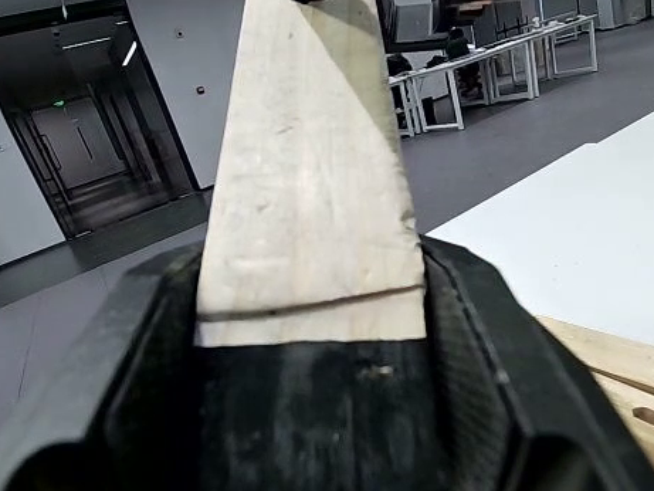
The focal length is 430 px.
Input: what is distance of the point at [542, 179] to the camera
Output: Estimated at 0.66 m.
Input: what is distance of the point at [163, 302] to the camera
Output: Estimated at 0.07 m.
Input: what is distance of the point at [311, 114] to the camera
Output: Estimated at 0.09 m.
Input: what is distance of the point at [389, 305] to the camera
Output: Estimated at 0.07 m.
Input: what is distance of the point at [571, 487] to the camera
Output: Estimated at 0.05 m.
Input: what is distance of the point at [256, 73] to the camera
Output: Estimated at 0.10 m.
